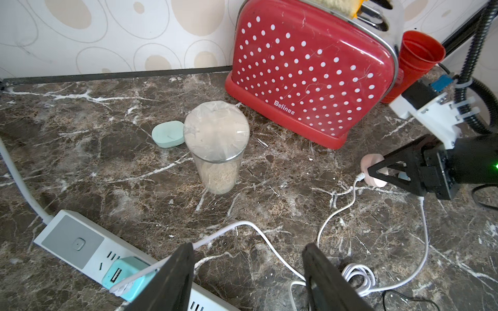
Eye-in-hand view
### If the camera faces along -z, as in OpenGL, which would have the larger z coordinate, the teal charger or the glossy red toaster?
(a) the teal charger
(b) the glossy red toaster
a

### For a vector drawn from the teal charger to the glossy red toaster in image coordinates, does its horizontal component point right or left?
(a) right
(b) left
a

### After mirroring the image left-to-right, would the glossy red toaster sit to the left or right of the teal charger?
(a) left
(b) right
a

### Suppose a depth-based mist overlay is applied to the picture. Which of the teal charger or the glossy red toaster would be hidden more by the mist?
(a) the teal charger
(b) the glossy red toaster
b

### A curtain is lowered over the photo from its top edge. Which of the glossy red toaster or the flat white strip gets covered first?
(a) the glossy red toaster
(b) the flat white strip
a

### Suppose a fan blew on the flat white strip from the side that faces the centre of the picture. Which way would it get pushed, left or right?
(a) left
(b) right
a

